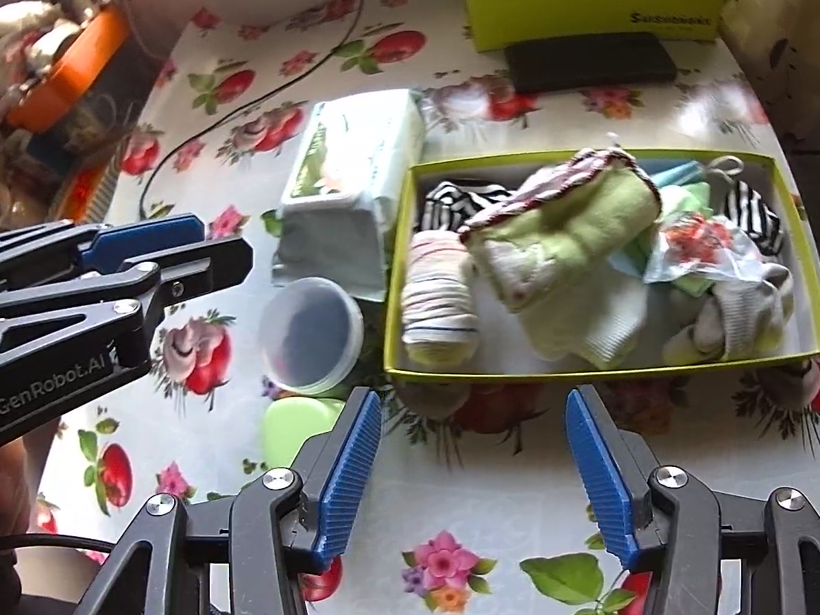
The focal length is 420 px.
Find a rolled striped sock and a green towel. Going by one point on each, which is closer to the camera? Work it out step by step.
Rolled striped sock: at (437, 300), depth ≈ 24.1 cm
Green towel: at (575, 232), depth ≈ 21.3 cm
Compare the depths: 21.3 < 24.1
Answer: green towel
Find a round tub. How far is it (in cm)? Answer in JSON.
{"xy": [311, 334], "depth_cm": 23.6}
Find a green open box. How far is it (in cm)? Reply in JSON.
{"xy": [807, 259], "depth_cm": 21.9}
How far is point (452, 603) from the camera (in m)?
0.21
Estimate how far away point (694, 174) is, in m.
0.26
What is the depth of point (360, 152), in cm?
27.2
